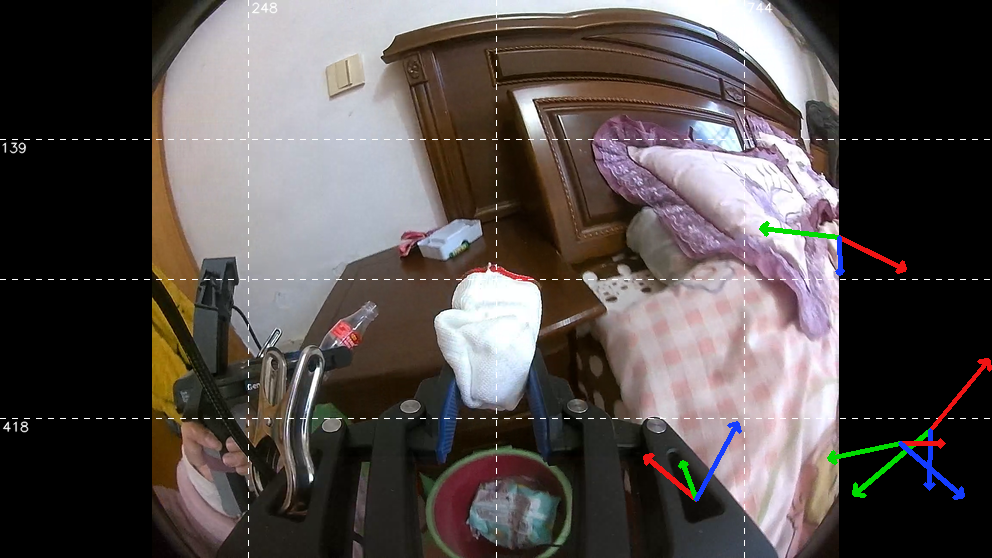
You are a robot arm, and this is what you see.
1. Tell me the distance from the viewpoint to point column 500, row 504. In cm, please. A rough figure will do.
around 39 centimeters
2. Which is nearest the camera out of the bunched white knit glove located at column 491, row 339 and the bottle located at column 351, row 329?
the bunched white knit glove
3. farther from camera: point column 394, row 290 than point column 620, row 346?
yes
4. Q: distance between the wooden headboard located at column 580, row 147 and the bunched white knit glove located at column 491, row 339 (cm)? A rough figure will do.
around 44 centimeters
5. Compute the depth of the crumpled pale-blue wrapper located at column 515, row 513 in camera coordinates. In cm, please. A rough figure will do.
around 36 centimeters
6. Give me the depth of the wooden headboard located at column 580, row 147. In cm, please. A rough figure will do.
around 41 centimeters
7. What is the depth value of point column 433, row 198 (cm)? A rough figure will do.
around 57 centimeters
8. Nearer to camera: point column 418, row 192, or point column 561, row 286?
point column 561, row 286
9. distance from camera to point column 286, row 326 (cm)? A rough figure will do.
around 66 centimeters
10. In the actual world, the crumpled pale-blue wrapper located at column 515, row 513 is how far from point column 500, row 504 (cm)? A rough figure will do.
around 4 centimeters
